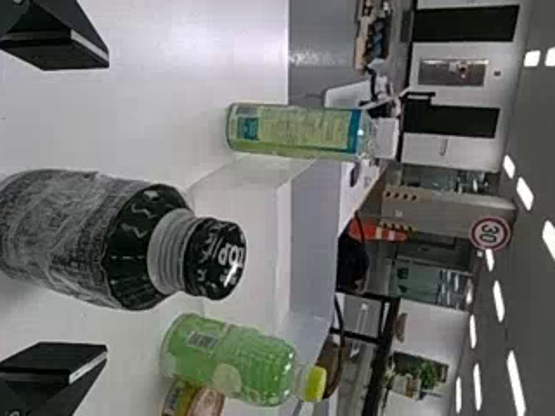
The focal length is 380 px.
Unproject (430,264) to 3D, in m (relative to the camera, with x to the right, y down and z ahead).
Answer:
(3.794, 1.396, 9.136)

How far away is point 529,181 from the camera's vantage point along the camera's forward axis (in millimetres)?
6103

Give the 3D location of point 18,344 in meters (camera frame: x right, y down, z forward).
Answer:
(-0.153, 0.081, 0.225)

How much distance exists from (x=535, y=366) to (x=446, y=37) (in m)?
6.489

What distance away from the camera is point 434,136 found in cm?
856.3

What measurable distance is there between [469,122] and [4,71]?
30.311 feet

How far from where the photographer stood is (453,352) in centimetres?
883.5

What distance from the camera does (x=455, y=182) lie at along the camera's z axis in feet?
28.457

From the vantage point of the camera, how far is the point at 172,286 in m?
0.174

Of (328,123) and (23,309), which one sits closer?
(23,309)

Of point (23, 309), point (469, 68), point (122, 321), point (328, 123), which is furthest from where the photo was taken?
point (469, 68)

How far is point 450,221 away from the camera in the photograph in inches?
284.98

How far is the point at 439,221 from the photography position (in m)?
7.317

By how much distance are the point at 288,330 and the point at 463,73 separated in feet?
28.949

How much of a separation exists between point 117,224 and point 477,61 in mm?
9201

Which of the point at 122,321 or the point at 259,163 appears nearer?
the point at 122,321

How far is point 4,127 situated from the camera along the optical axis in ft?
0.661

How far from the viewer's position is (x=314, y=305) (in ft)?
2.198

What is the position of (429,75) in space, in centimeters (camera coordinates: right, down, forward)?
(336.8, -295.0, 817.3)

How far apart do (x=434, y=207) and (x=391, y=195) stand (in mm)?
867

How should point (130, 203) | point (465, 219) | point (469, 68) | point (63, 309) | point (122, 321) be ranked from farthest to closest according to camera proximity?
point (469, 68)
point (465, 219)
point (122, 321)
point (63, 309)
point (130, 203)

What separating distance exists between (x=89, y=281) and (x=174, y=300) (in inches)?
8.08

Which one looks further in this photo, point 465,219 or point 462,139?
point 462,139
